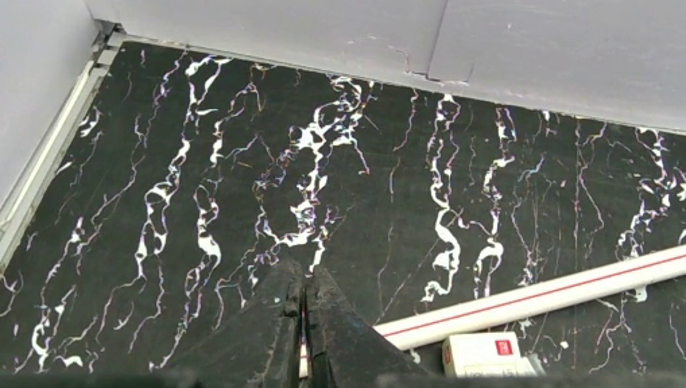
From the viewpoint of this photo, point (244, 45) is 0.65 metres away.
When point (183, 74) and point (179, 317) are compared by distance to the camera, the closer is point (179, 317).
Of the pair point (666, 291) and point (297, 101), the one farther out is point (297, 101).
A straight line from point (244, 45) to point (666, 291) would be 0.49 metres long.
Looking through the camera, point (500, 288) is about 0.52 metres away.
